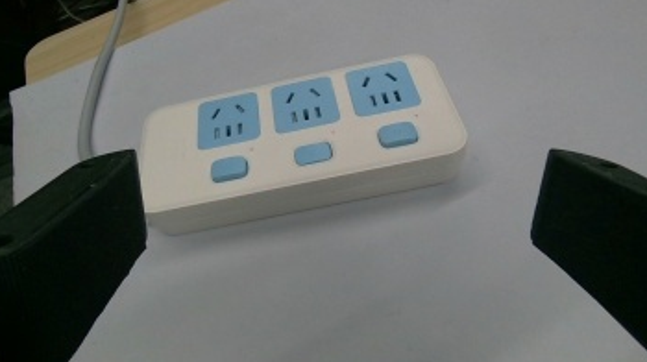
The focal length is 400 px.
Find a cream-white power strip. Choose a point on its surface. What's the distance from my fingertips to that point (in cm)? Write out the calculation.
Where the fingertips would meet: at (344, 166), depth ~ 11.2 cm
Cream-white power strip: at (342, 135), depth ~ 20.0 cm
Forward = object depth - fingertip depth = 20.0 - 11.2 = 8.8 cm
Right of the fingertips ~ 0.7 cm
Down from the fingertips ~ -1.4 cm
Total distance = sqrt(forward**2 + right**2 + down**2) = sqrt(8.8**2 + 0.7**2 + (-1.4)**2) = 8.9 cm
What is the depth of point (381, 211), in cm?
20.5
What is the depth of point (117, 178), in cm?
8.0
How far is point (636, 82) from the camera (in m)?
0.225
